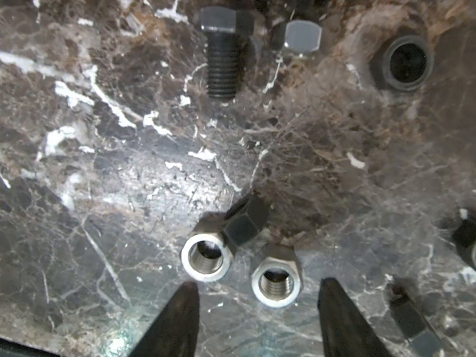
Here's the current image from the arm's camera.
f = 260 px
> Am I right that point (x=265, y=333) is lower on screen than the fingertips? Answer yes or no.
Yes.
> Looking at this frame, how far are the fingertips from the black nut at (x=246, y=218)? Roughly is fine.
My estimate: 3 centimeters.
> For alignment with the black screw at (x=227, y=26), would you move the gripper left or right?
Hmm, left.
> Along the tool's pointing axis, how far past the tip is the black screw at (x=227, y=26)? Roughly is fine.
It's 4 centimeters.
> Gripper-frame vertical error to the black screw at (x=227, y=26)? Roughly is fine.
A correction of 8 centimeters up.
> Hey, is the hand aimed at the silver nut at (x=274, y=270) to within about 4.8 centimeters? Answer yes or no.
yes
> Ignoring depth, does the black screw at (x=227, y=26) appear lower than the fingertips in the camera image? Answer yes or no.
No.
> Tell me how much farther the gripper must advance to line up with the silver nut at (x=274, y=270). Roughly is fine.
Estimated 3 centimeters.
